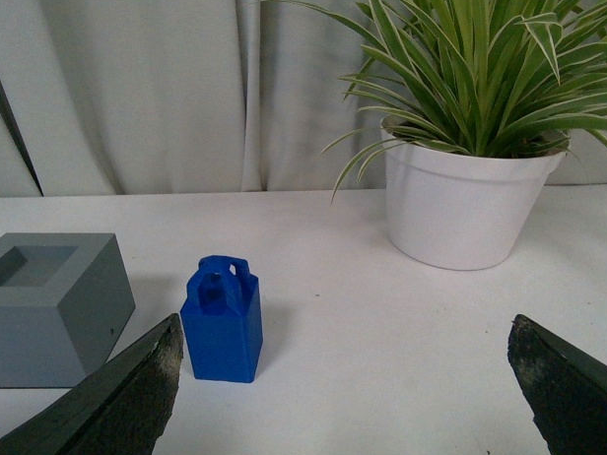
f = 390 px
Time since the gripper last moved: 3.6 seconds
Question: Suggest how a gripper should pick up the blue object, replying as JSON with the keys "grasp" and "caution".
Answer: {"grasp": "close the fingers on opposite sides of the block-shaped body", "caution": "keep clear of the grey block to its left"}

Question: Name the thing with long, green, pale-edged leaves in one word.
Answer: Plant

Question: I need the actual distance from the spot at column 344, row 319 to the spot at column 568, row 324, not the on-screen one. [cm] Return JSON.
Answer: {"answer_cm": 20.0}

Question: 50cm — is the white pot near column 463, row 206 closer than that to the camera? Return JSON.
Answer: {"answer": true}

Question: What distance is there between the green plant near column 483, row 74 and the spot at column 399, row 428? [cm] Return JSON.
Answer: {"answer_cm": 28.9}

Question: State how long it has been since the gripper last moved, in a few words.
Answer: 3.6 seconds

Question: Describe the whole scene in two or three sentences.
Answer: A white surface holds a grey block with a recess in its top, a blue block with a loop-like top, and a leafy plant in a white pot. A pale curtain hangs behind them. Dark gripper fingers reach in from the lower left and right.

